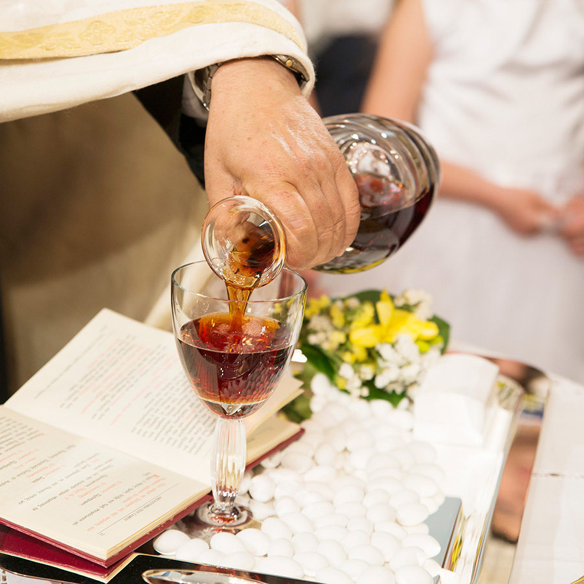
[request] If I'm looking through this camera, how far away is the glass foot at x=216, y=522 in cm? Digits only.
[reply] 68.9
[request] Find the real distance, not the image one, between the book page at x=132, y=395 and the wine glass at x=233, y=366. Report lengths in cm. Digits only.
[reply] 14.7
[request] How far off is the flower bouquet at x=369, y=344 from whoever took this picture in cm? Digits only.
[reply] 86.2
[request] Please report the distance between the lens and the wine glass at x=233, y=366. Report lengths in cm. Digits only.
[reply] 63.6
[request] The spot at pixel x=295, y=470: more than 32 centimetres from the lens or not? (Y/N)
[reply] Y
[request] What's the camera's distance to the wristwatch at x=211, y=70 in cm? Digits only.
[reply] 72.9
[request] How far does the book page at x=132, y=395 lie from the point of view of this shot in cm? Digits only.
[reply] 75.8
